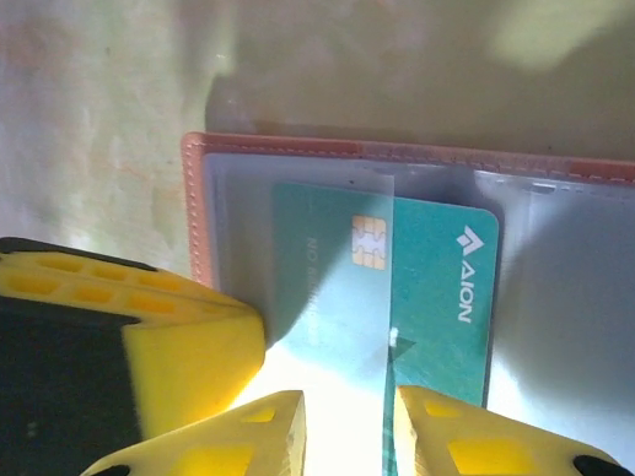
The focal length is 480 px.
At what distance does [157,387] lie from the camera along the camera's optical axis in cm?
9.9

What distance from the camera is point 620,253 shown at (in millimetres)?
77

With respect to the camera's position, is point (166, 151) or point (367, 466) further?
point (166, 151)

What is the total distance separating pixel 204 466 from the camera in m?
0.074

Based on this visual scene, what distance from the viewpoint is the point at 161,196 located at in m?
0.158

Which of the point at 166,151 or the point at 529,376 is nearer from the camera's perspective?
the point at 529,376

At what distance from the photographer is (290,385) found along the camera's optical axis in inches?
5.08

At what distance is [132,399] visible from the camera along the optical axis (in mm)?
97

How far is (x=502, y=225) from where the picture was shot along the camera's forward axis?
8.5 centimetres

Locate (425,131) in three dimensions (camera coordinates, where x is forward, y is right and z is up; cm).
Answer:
(9.6, 2.2, 2.2)

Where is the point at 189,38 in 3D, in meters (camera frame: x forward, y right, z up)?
(0.132, -0.035, 0.055)

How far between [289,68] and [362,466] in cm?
9.9

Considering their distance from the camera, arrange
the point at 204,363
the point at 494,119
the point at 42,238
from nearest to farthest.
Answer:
1. the point at 494,119
2. the point at 204,363
3. the point at 42,238

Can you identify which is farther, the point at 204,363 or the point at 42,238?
the point at 42,238

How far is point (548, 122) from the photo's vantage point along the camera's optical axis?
0.268 feet

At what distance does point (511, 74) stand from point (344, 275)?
54 millimetres

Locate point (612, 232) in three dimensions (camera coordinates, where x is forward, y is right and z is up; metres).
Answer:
(0.077, 0.049, 0.001)

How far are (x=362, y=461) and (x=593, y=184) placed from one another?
83 mm

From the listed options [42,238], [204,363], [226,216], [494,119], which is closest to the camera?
[494,119]

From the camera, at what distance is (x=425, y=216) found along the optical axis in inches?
3.68

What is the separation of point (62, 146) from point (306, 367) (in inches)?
5.42

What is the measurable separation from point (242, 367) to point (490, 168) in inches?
2.93
